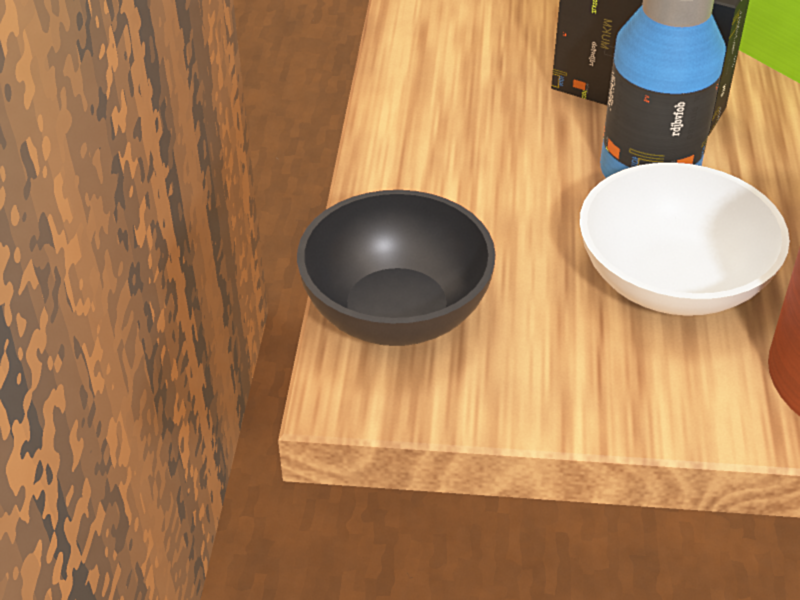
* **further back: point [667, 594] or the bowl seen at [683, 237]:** point [667, 594]
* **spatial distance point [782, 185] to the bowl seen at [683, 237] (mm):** 69
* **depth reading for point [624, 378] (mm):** 509
